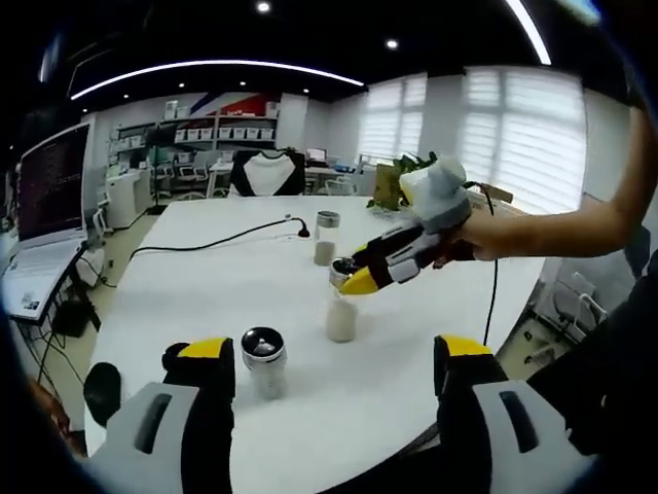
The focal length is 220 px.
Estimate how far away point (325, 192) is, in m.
2.785
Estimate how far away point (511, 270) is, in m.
0.640
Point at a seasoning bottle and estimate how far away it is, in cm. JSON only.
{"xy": [327, 221], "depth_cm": 48.2}
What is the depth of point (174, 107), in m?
2.954
